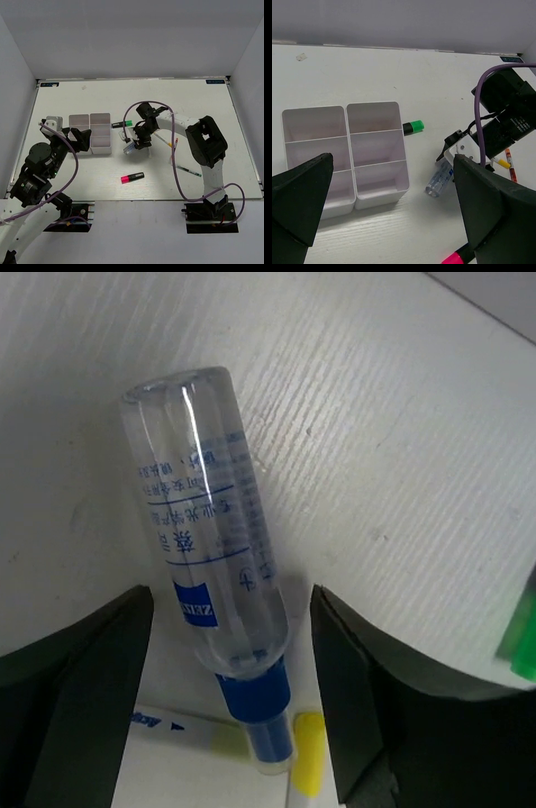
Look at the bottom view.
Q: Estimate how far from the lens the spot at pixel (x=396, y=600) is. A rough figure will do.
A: 7 inches
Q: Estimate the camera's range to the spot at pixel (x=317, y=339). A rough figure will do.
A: 5 inches
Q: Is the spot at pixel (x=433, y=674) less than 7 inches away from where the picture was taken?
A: yes
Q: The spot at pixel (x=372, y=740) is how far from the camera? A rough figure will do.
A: 3 inches
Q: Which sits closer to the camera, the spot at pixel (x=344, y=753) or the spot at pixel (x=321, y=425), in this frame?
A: the spot at pixel (x=344, y=753)
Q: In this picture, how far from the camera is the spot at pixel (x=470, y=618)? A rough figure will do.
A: 7 inches
